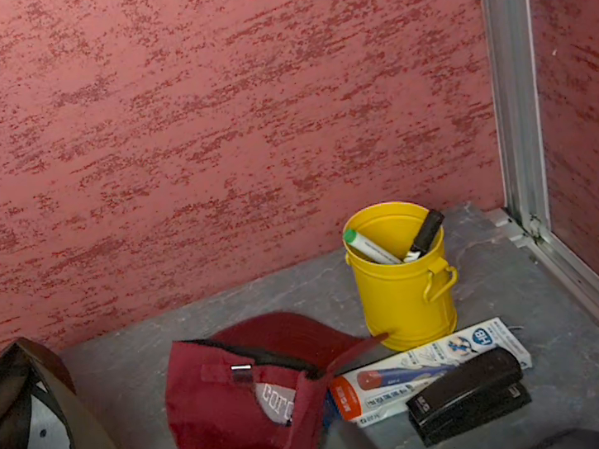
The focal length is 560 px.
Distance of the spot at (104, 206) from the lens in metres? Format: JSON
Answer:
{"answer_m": 0.665}
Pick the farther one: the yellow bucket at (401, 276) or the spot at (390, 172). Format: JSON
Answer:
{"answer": "spot at (390, 172)"}
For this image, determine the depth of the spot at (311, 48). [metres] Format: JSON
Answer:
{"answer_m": 0.631}
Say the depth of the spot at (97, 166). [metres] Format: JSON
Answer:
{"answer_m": 0.633}
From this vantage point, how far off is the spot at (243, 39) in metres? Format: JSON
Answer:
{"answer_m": 0.602}
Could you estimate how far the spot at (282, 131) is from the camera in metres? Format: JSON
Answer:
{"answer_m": 0.675}
